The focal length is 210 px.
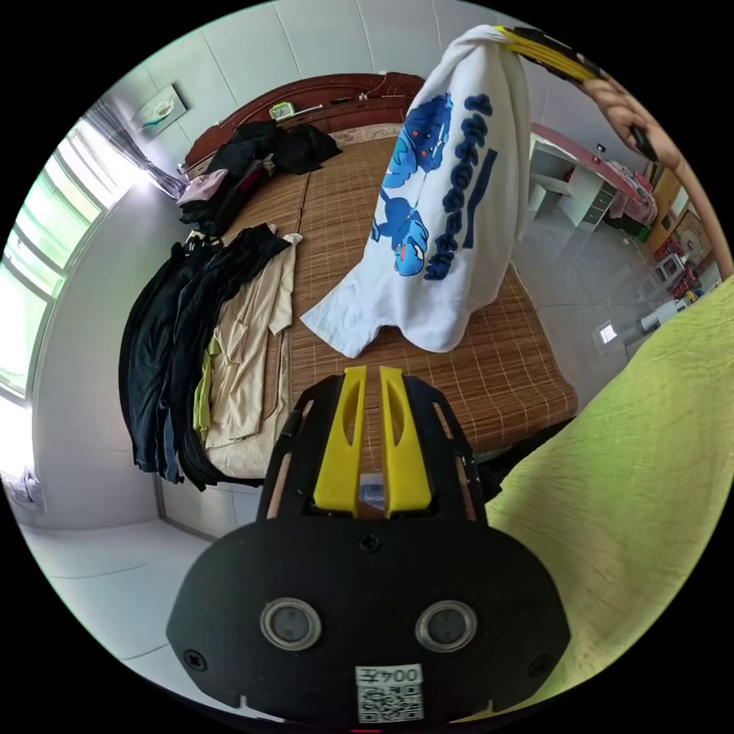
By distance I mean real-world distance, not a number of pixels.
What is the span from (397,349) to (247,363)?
49.0 centimetres

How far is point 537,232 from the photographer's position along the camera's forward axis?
139.4 cm

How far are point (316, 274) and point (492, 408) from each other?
0.739 metres

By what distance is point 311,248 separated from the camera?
78.8 centimetres

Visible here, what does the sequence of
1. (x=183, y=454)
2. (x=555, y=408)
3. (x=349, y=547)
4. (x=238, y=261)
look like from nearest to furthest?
(x=349, y=547) < (x=555, y=408) < (x=183, y=454) < (x=238, y=261)

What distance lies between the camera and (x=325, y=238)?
0.795 meters

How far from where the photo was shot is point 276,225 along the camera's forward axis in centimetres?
87.9

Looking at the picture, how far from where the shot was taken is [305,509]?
0.056 m

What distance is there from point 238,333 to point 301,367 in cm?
26.8

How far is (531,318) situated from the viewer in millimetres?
585

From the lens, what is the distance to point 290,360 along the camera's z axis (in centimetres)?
65.2

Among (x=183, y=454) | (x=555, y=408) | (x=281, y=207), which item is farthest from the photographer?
(x=281, y=207)

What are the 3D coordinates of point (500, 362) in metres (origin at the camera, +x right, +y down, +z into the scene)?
(0.379, -0.036, 0.562)

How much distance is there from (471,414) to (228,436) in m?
0.702

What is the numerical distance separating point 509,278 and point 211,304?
109.3cm

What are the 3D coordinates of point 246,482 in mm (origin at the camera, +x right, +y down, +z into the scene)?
(-445, 386, 638)

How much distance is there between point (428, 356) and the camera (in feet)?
1.972

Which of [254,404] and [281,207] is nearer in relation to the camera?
[254,404]

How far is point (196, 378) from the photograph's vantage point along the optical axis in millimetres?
629

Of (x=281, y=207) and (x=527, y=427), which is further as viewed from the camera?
(x=281, y=207)

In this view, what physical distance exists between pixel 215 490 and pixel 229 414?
1158 millimetres

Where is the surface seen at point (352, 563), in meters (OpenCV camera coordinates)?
(-0.004, 0.047, 0.041)

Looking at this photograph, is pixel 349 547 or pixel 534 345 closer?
pixel 349 547
